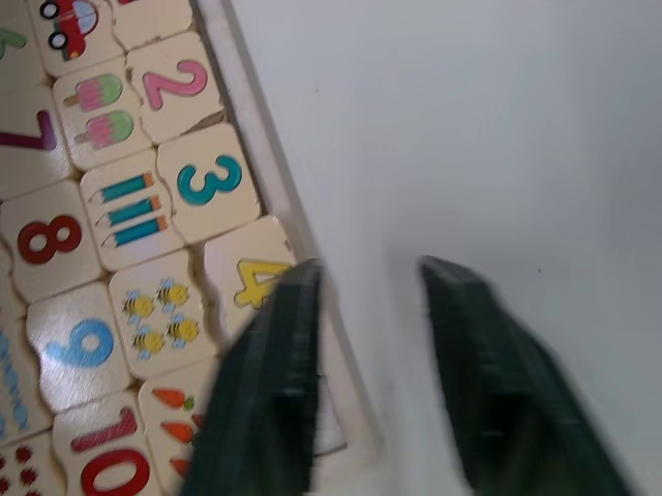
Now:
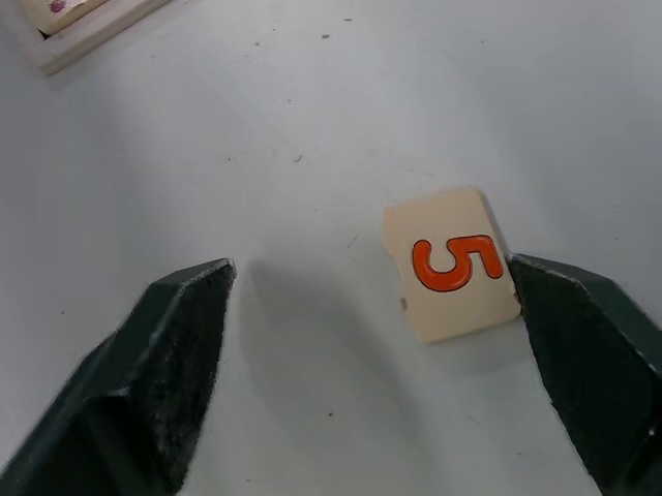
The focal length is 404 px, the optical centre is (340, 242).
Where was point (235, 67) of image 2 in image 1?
out of view
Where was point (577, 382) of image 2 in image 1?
on the gripper
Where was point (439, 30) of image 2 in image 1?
out of view
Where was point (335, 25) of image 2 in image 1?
out of view
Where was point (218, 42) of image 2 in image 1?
out of view
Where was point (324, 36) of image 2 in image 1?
out of view
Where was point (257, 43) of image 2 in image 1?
out of view
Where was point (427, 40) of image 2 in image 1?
out of view
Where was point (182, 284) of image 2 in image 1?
on the gripper
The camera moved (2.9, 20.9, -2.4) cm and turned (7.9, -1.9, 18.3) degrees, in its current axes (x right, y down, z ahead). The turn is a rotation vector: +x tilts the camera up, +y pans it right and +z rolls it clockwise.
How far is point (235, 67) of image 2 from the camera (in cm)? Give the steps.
Same point in image 1: out of view, so can't triangulate
Depth ≈ 12.7 cm
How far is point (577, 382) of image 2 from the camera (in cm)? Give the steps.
Same point in image 1: it moves with the camera, so can't triangulate
Depth ≈ 7.4 cm
